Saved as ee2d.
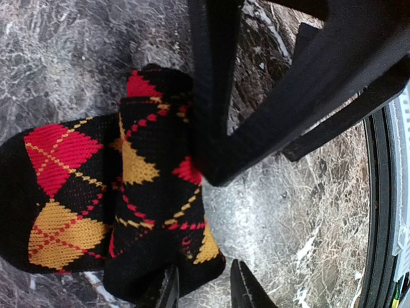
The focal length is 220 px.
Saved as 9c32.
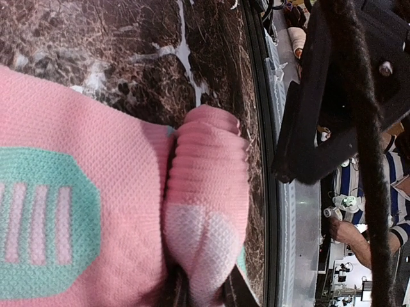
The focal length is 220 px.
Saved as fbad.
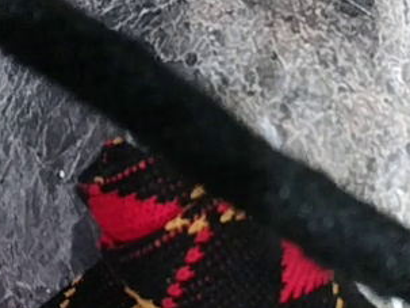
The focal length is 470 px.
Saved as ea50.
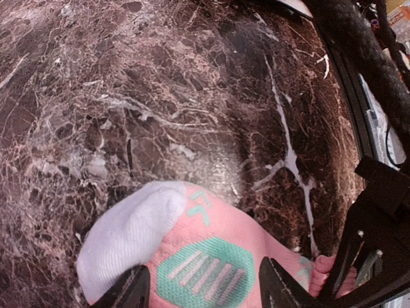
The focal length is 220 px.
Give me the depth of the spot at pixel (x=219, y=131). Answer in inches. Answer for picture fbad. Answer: 4.5
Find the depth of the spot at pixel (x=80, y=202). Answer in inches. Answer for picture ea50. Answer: 3.9
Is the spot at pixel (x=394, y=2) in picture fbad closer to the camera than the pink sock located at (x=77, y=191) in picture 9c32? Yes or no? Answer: No
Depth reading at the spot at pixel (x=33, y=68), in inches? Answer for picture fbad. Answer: 5.0
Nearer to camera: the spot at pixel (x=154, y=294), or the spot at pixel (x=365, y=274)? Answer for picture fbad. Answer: spot at pixel (x=154, y=294)
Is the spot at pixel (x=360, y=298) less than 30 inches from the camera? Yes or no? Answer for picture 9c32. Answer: No
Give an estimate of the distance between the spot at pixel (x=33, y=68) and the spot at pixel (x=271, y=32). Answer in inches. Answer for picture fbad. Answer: 2.7
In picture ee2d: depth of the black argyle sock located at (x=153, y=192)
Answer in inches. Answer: 2.8
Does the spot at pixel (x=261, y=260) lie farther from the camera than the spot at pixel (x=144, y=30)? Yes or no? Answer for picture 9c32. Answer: Yes
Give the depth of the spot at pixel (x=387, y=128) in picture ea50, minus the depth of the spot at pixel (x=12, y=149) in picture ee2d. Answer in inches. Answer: 6.6
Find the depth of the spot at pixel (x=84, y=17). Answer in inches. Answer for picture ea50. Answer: 5.1
